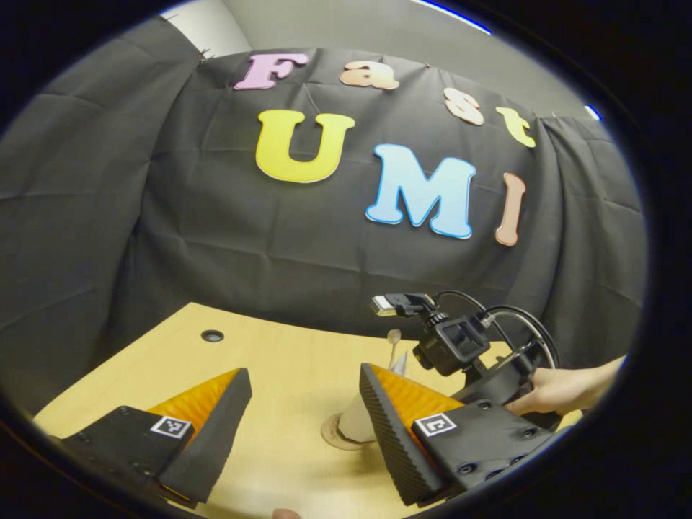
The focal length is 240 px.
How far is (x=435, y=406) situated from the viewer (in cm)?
8.5

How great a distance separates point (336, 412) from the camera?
344mm

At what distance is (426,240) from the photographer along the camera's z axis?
0.82 m

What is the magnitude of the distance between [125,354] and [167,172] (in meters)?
0.78

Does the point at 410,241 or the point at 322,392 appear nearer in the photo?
the point at 322,392

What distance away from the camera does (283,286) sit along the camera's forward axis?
80.3 cm

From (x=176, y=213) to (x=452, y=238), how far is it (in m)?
1.05

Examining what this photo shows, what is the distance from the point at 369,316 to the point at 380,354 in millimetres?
248

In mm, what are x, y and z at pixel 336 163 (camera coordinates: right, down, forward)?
(-24, -406, 792)

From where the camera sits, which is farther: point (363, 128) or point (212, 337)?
point (363, 128)

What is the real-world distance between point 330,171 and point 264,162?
24.8 centimetres

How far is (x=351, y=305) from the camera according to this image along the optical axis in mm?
836

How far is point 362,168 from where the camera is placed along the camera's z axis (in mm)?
797

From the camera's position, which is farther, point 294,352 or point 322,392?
point 294,352

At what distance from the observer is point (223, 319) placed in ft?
1.92

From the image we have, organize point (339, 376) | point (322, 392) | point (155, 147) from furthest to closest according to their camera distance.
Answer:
point (155, 147)
point (339, 376)
point (322, 392)

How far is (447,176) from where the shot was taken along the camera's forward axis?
78.9 centimetres

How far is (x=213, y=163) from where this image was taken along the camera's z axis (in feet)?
2.30

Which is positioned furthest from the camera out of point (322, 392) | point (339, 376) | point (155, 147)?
point (155, 147)

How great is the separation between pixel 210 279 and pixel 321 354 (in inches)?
20.43

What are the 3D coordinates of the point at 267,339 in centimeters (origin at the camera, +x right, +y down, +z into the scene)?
(-20.2, 24.3, 54.9)

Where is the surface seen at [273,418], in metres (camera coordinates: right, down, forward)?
(-0.108, 0.310, 0.290)
